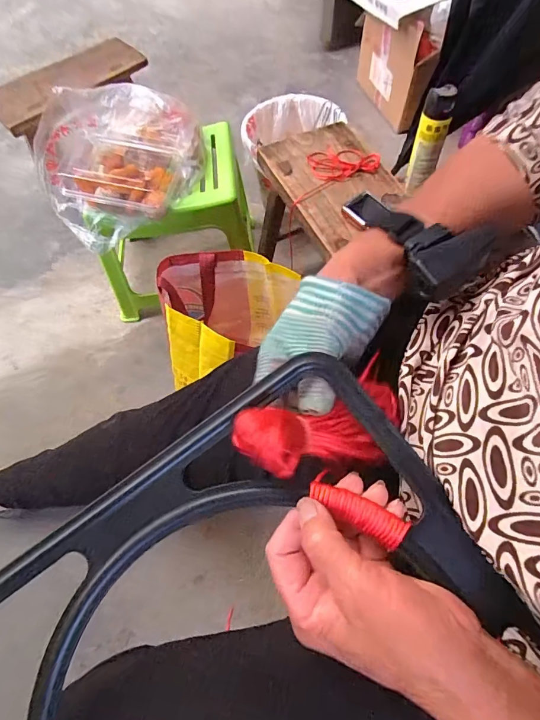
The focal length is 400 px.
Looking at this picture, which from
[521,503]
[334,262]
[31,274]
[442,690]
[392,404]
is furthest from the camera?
[31,274]

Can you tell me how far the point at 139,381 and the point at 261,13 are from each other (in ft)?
4.607

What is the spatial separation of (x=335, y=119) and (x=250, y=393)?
85.4cm

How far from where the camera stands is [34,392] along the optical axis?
84.6cm

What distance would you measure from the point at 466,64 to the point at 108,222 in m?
0.810

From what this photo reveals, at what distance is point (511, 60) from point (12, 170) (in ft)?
4.297

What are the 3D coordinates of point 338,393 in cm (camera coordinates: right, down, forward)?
(4.5, 2.2, 26.6)

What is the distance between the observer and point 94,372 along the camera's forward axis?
853 mm

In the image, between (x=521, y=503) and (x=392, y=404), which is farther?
(x=392, y=404)

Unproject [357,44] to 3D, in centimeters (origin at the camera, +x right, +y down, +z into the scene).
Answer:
(27.6, -99.6, 127.1)

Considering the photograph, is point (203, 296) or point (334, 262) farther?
point (203, 296)

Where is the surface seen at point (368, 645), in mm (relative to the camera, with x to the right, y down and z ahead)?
(49, 142, 200)

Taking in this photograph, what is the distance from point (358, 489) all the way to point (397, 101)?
122.2 centimetres

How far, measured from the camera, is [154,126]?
0.687m

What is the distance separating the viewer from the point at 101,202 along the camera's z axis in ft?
2.188

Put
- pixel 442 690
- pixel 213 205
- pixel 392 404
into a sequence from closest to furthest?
pixel 442 690, pixel 392 404, pixel 213 205

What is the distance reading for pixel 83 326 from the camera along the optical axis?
0.918 m

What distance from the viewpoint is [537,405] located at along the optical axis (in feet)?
0.661

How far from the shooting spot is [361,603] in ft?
0.660

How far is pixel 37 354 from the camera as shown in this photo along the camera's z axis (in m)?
0.881

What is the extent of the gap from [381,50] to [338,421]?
1204mm

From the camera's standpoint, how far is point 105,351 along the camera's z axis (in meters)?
0.881
